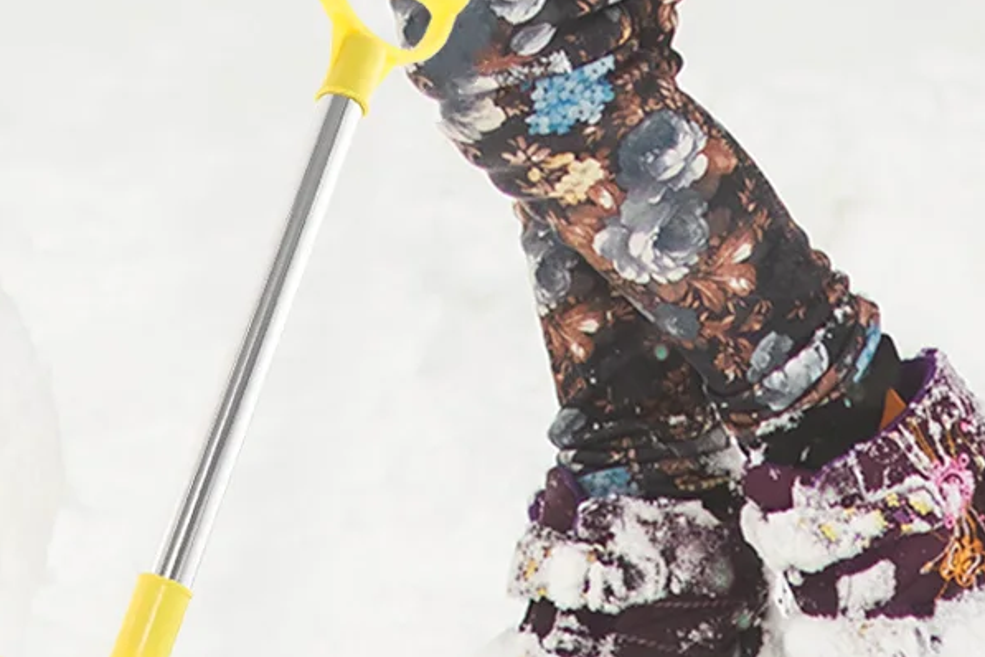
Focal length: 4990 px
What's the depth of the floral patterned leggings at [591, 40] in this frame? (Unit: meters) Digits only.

2.35

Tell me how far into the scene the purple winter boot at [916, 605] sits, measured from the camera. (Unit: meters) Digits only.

2.40

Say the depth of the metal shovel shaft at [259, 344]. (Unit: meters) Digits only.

2.15

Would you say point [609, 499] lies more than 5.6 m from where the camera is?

No.

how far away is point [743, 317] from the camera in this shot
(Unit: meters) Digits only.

2.38

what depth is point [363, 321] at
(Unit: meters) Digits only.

3.21

